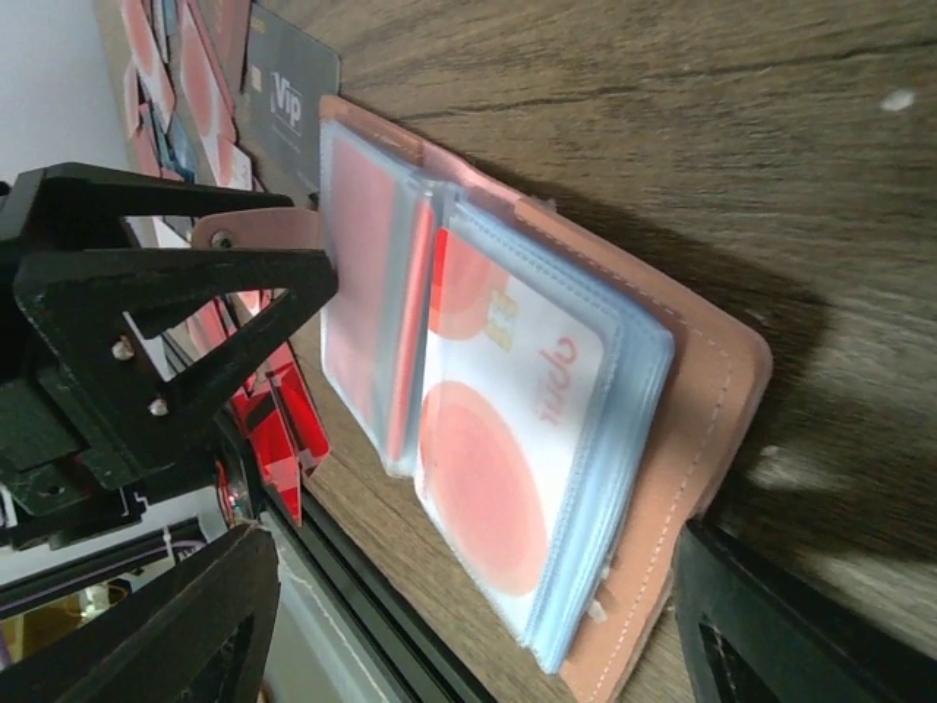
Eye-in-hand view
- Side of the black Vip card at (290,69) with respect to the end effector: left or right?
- left
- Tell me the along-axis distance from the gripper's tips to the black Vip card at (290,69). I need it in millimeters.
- 153 millimeters
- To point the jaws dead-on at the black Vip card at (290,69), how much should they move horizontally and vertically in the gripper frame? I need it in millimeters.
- 66 millimeters left, then 77 millimeters up
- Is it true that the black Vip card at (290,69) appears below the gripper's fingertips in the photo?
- no
